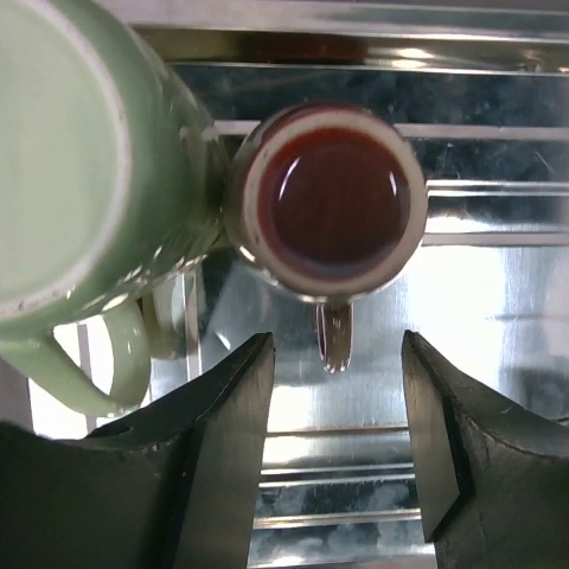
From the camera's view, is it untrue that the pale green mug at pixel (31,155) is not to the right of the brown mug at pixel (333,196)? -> no
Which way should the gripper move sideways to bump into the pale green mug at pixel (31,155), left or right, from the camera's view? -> left
